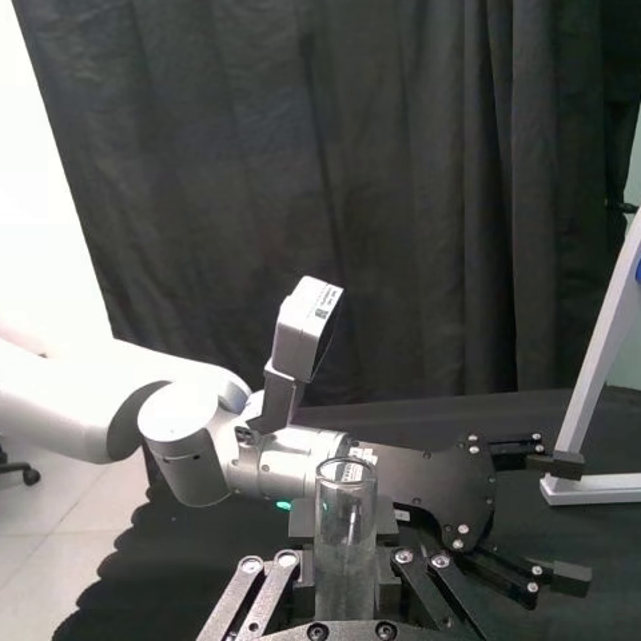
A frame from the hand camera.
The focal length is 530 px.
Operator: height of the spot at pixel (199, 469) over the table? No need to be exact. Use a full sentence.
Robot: Measured up from the table, the spot at pixel (199, 469) is at 5 in.
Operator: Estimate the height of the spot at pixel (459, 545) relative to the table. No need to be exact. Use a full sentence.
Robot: The spot at pixel (459, 545) is 4 in above the table.
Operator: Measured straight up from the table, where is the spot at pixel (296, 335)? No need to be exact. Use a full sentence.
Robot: Relative to the table, the height of the spot at pixel (296, 335) is 9 in.
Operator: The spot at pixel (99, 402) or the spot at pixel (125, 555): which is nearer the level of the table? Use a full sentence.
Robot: The one that's lower is the spot at pixel (125, 555).
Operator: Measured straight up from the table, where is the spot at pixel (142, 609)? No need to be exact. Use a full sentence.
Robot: Measured up from the table, the spot at pixel (142, 609) is at 0 in.
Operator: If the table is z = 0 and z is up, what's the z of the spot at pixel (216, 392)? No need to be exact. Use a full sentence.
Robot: Relative to the table, the height of the spot at pixel (216, 392) is 7 in.
